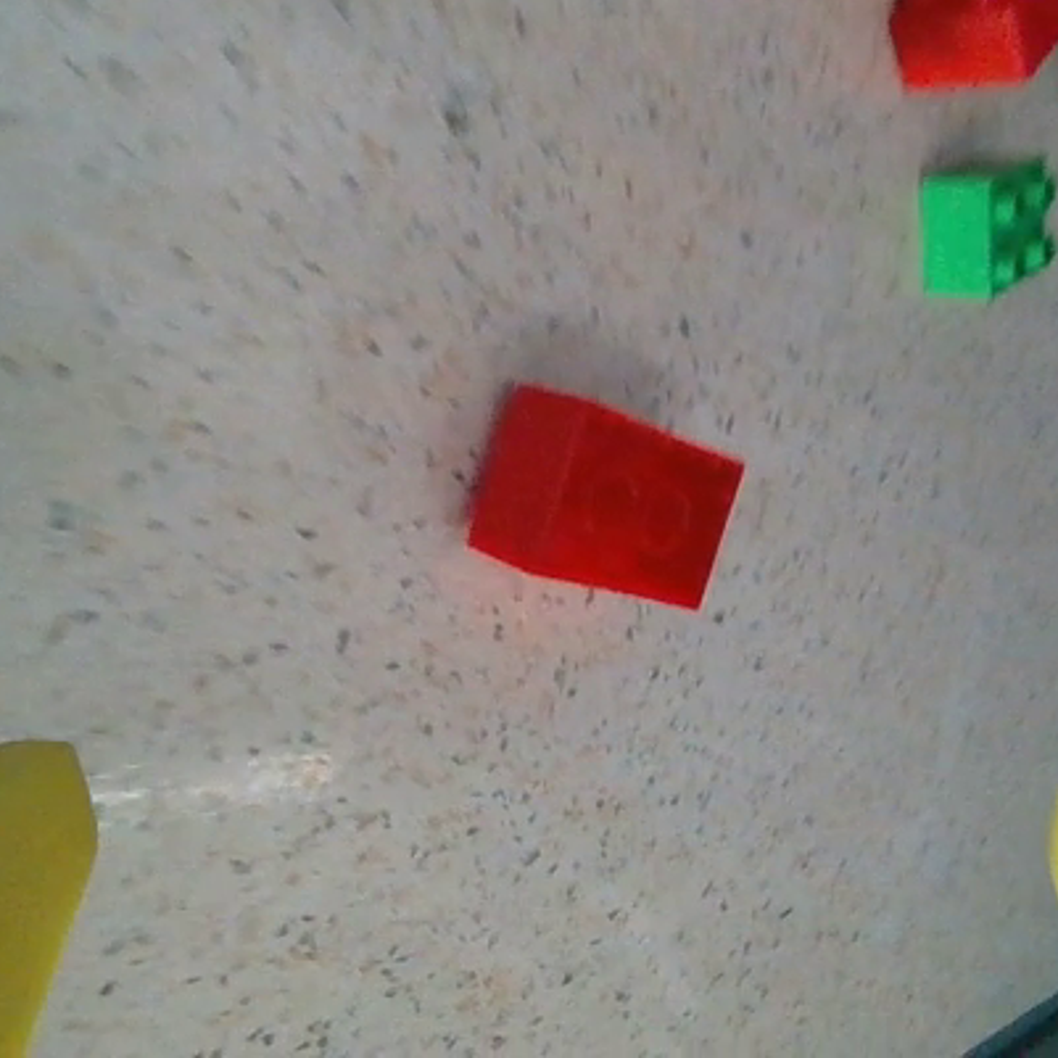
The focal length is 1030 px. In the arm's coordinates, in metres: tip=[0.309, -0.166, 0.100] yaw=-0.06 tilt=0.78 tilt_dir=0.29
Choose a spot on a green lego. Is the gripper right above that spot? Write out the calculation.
Green lego: pixel (985, 215)
Spot straight below the gripper: (179, 552)
Error right in the image ≈ 0.203 m
Error up in the image ≈ 0.047 m
Image right, in the arm's axes = (cos(yaw), sin(yaw)) = (cos(-0.06), sin(-0.06)) = (0.998, -0.060)
Image up, in the arm's axes = (-sin(yaw), cos(yaw)) = (0.060, 0.998)
Move = error right × image right + error up × image up = 0.203 × (0.998, -0.060) + 0.047 × (0.060, 0.998) = (0.205, 0.035) m
Target = tip + move = (0.309, -0.166) + (0.205, 0.035) = (0.514, -0.131) m
Distance to move = √(0.205² + 0.035²) = 0.208 m
Lined up (within 0.02 m)? 0.208 ≥ 0.02, so no
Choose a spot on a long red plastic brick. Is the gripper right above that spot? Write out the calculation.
Long red plastic brick: pixel (592, 497)
Spot straight below the gripper: (179, 552)
Error right in the image ≈ 0.064 m
Error up in the image ≈ 0.001 m
Image right, in the arm's axes = (cos(yaw), sin(yaw)) = (cos(-0.06), sin(-0.06)) = (0.998, -0.060)
Image up, in the arm's axes = (-sin(yaw), cos(yaw)) = (0.060, 0.998)
Move = error right × image right + error up × image up = 0.064 × (0.998, -0.060) + 0.001 × (0.060, 0.998) = (0.064, -0.003) m
Target = tip + move = (0.309, -0.166) + (0.064, -0.003) = (0.373, -0.169) m
Distance to move = √(0.064² + (-0.003)²) = 0.064 m
Lined up (within 0.02 m)? 0.064 ≥ 0.02, so no
